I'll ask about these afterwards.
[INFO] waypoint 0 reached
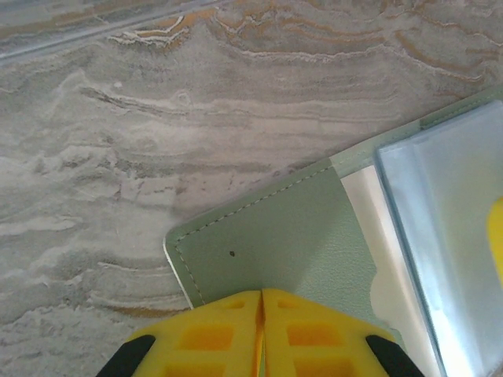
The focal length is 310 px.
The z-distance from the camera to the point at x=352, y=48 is 109 mm.
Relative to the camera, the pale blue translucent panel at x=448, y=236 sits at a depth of 112 mm.
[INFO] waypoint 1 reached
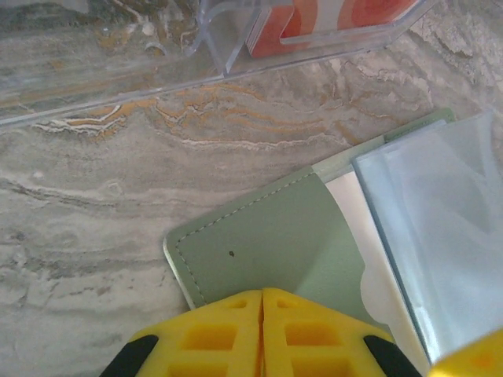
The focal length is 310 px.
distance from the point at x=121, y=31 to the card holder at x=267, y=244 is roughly 76 mm
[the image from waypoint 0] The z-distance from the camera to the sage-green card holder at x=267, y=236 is 95 mm.
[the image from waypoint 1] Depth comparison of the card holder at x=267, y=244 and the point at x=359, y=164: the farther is the point at x=359, y=164.
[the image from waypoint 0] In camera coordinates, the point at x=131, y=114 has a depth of 82 mm.
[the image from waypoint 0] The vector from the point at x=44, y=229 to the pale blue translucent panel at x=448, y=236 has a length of 128 mm.
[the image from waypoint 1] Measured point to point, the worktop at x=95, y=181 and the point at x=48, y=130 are 17 mm apart.
